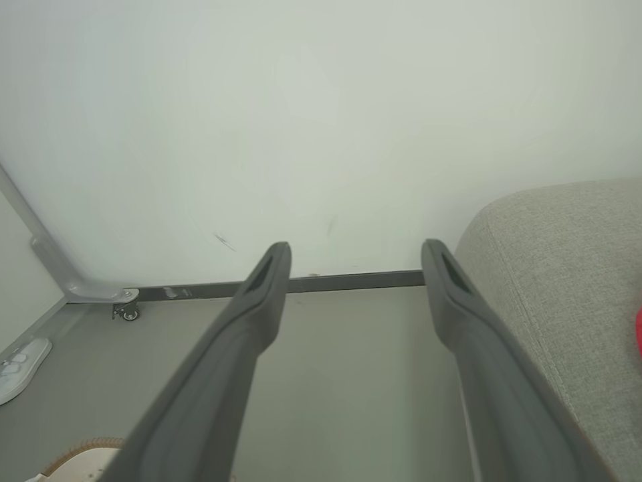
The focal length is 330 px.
1. Give me the direct distance from point (x=324, y=345) to the white slipper at (x=14, y=371). I need it in centimeters. Format: JSON
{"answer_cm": 68.6}
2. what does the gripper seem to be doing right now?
hovering open, holding nothing
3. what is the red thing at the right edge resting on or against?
the grey fabric seat
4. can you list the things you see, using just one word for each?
gripper, wall, floor, sofa, shoe, wheel, baseboard
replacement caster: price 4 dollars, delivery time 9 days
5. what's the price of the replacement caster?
4 dollars
